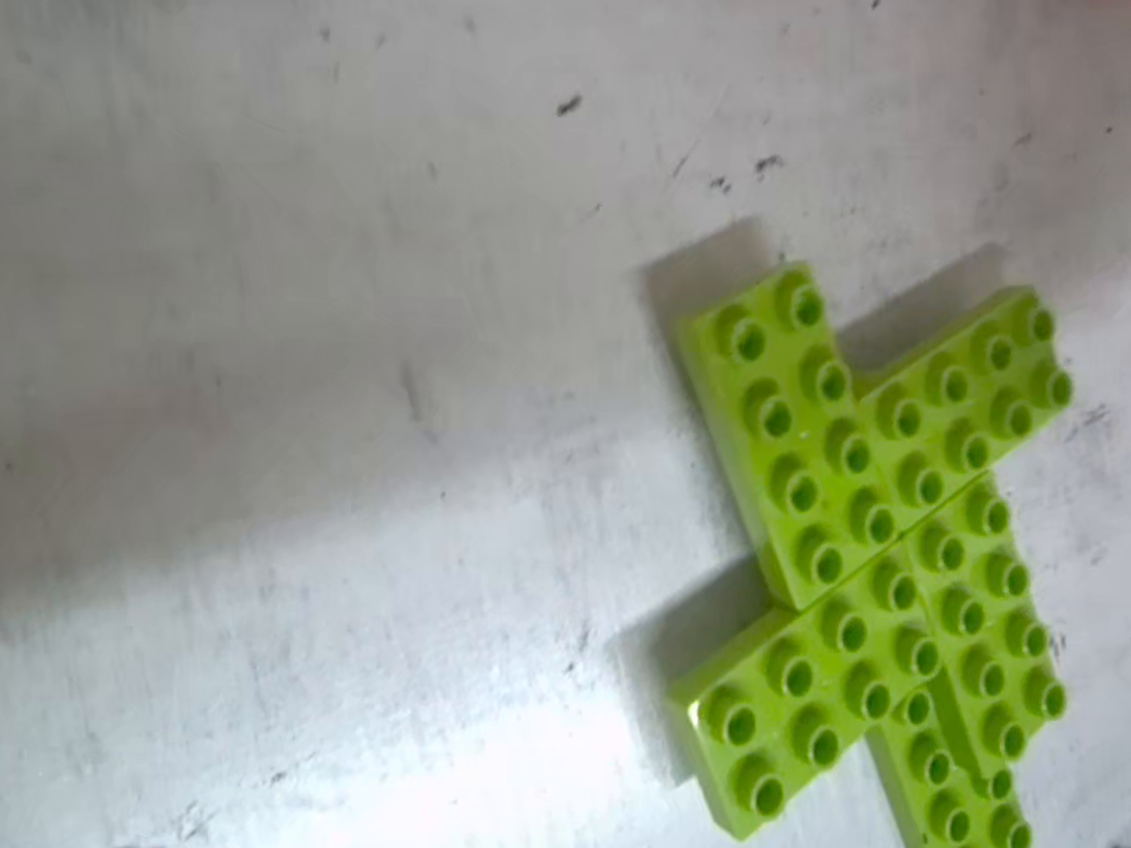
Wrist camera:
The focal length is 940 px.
Compute the depth of the lime-green studded plastic brick near <963, 400> in camera coordinates. 0.216 metres
the lime-green studded plastic brick near <963, 400> broader than 0.046 metres
True or false? false
